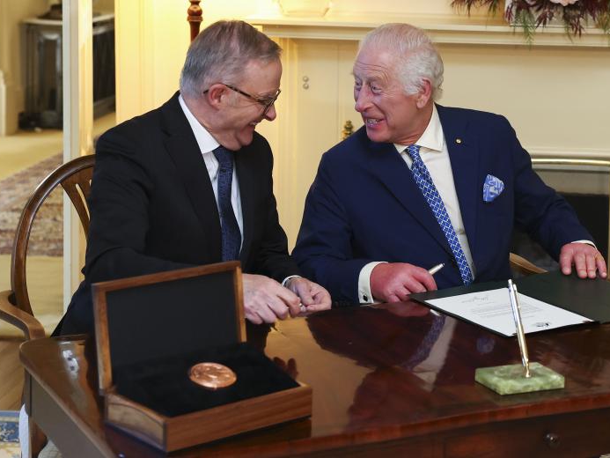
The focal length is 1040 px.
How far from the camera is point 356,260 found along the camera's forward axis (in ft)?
9.21

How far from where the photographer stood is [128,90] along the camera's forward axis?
4.91 meters

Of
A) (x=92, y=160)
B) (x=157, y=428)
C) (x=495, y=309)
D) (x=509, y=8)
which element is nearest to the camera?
(x=157, y=428)

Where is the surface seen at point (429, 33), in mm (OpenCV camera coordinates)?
(537, -837, 4463)

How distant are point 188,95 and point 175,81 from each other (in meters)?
2.33

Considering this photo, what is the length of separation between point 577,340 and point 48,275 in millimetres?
4003

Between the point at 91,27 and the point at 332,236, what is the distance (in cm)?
215

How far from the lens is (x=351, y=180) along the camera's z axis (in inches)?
118

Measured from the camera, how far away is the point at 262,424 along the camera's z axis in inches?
63.0

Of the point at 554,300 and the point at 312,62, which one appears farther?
the point at 312,62

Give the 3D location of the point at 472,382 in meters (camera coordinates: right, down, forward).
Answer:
(0.30, 0.28, 1.86)

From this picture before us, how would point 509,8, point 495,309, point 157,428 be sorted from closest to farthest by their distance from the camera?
point 157,428, point 495,309, point 509,8

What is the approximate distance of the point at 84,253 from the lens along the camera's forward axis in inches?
186

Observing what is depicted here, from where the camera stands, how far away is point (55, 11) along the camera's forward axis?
7.58m

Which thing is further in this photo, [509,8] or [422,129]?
[509,8]

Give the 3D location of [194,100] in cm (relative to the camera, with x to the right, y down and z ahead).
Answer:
(-27, -32, 258)

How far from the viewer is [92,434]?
5.28ft

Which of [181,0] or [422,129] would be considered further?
[181,0]

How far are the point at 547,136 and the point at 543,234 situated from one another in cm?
169

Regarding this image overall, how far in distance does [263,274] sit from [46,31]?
209 inches

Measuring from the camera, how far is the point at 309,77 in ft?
15.4

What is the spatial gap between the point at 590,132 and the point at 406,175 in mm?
1966

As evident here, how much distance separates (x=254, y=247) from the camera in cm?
270
